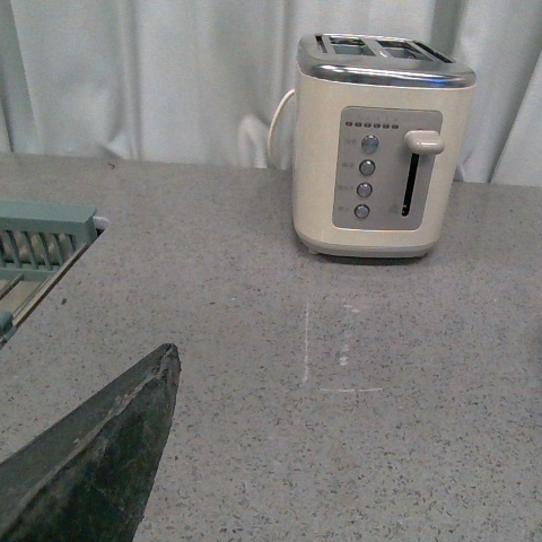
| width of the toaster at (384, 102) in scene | 15.0 centimetres. |
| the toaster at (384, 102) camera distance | 37.4 centimetres. |
